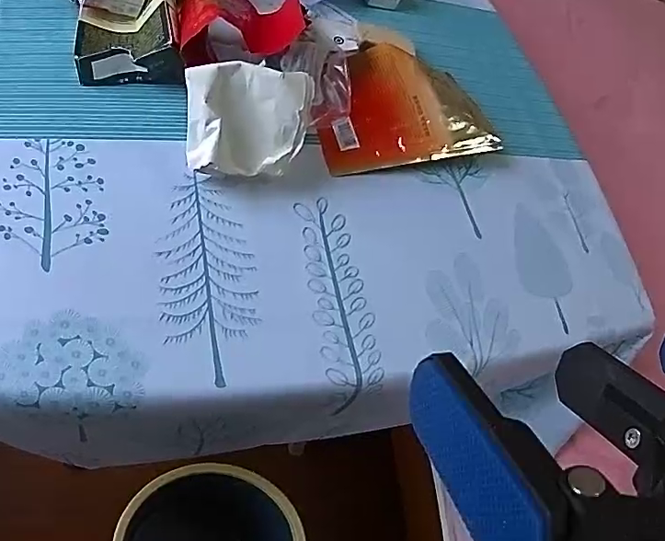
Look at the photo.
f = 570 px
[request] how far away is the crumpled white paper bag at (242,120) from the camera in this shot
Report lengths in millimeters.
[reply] 354 millimeters
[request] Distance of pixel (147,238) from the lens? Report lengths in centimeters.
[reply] 34.4 centimeters
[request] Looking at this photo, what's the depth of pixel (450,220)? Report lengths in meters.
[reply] 0.434 meters
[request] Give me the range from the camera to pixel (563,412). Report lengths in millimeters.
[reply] 516 millimeters
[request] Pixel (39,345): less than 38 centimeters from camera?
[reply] Yes
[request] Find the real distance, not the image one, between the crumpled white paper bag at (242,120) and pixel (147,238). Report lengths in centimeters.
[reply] 9.8 centimeters
